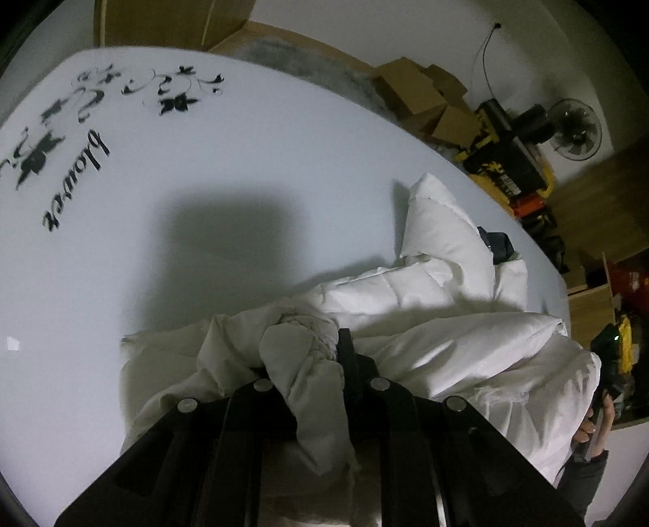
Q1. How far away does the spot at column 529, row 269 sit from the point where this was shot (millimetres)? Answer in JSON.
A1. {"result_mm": 371}

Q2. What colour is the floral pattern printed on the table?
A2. Black

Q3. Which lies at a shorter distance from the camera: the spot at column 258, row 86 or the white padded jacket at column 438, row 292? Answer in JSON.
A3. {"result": "white padded jacket at column 438, row 292"}

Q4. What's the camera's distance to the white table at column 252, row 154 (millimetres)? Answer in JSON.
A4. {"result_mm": 195}

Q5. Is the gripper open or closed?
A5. The gripper looks closed, with white fabric bunched up at its fingers.

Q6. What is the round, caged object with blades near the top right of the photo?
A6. A fan

